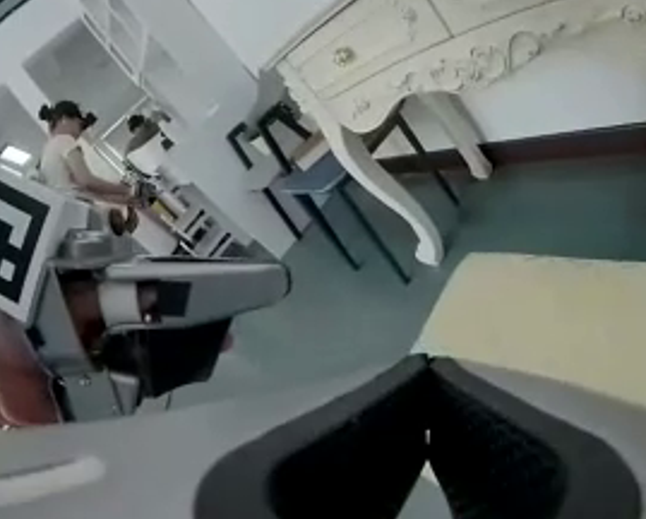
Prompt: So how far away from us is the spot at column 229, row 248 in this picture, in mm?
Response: It's about 2416mm away.

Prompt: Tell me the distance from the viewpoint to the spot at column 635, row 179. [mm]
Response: I'd say 686mm.

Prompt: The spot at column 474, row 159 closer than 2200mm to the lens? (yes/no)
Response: yes

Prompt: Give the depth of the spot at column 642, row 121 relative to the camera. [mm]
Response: I'd say 636mm.

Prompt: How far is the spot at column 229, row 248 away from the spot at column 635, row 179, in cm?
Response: That's roughly 222cm.

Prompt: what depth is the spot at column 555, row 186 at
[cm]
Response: Looks like 88cm.

